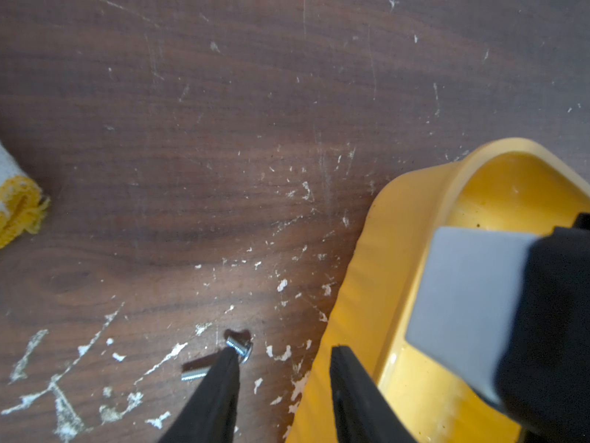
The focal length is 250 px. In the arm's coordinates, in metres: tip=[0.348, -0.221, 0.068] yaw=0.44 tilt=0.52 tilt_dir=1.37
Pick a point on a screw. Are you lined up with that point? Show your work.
Screw: pixel (246, 353)
Where the gripper would land: (251, 303)
Gap right in the image ≈ -0.004 m
Gap up in the image ≈ -0.025 m
Image right, in the arm's axes = (cos(yaw), sin(yaw)) = (cos(0.44), sin(0.44)) = (0.905, 0.426)
Image up, in the arm's axes = (-sin(yaw), cos(yaw)) = (-0.426, 0.905)
Move = gap right × image right + gap up × image up = -0.004 × (0.905, 0.426) + (-0.025) × (-0.426, 0.905) = (0.007, -0.024) m
Target = tip + move = (0.348, -0.221) + (0.007, -0.024) = (0.355, -0.245) m
Length of the move = √(0.007² + (-0.024)²) = 0.025 m
Lined up (within 0.02 m)? 0.025 ≥ 0.02, so no
